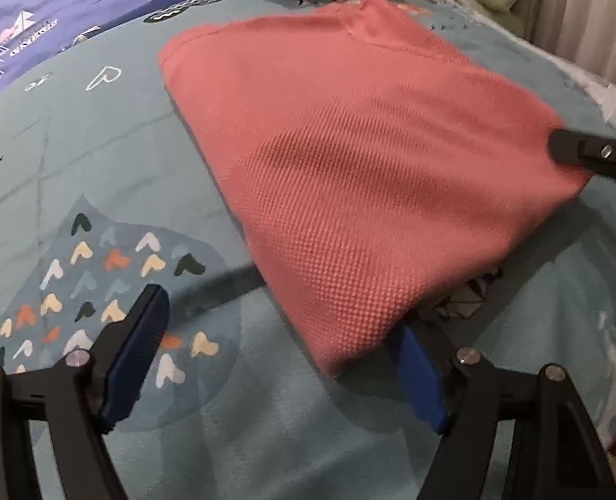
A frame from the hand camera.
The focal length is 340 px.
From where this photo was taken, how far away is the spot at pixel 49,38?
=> 0.502 m.
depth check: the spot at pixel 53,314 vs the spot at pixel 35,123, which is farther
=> The spot at pixel 35,123.
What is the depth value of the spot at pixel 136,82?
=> 0.250 m.
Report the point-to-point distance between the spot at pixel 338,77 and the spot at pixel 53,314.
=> 0.203 m.
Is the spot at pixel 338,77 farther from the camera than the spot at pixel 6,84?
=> No.
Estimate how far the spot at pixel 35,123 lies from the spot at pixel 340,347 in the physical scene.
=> 0.350 m.
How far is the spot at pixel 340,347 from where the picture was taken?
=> 0.101 m.
